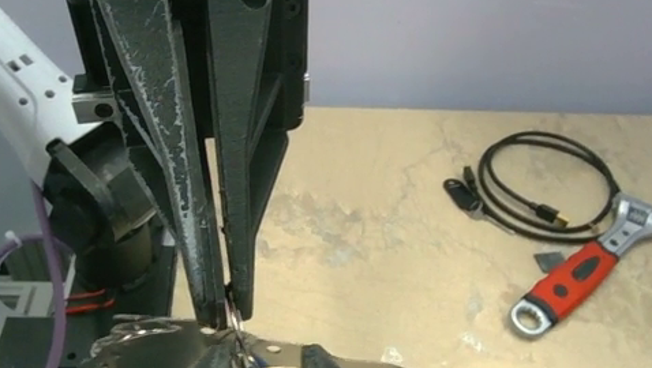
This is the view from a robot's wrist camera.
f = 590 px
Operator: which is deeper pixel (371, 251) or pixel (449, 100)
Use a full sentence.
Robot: Depth comparison of pixel (371, 251) and pixel (449, 100): the farther is pixel (449, 100).
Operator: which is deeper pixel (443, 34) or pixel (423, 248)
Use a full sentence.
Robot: Depth comparison of pixel (443, 34) and pixel (423, 248): the farther is pixel (443, 34).
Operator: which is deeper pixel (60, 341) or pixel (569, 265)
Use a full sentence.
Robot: Depth comparison of pixel (60, 341) and pixel (569, 265): the farther is pixel (569, 265).
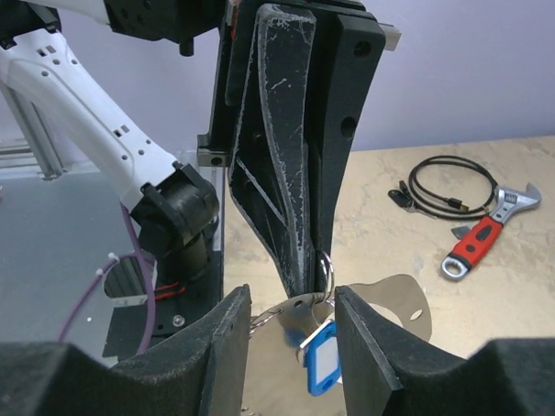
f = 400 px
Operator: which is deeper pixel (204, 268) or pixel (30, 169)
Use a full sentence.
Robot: Depth comparison of pixel (204, 268) and pixel (30, 169): the farther is pixel (30, 169).
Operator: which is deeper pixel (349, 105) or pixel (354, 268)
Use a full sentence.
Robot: Depth comparison of pixel (349, 105) and pixel (354, 268): the farther is pixel (354, 268).
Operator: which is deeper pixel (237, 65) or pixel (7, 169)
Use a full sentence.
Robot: Depth comparison of pixel (237, 65) and pixel (7, 169): the farther is pixel (7, 169).
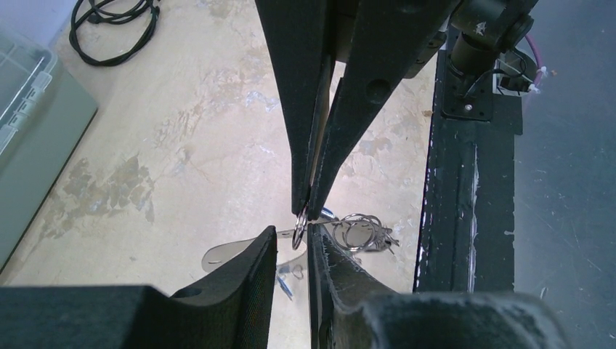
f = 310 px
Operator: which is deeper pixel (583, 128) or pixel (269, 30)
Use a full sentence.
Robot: Depth comparison of pixel (583, 128) and pixel (269, 30): the farther is pixel (583, 128).
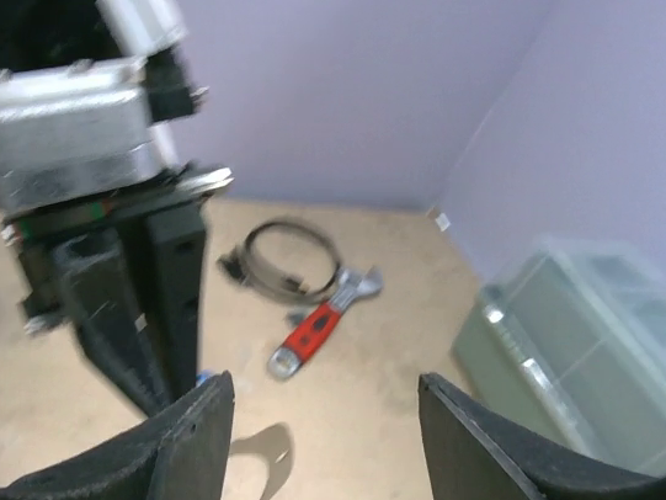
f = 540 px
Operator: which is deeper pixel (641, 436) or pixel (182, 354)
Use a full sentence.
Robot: Depth comparison of pixel (641, 436) and pixel (182, 354): the farther is pixel (641, 436).
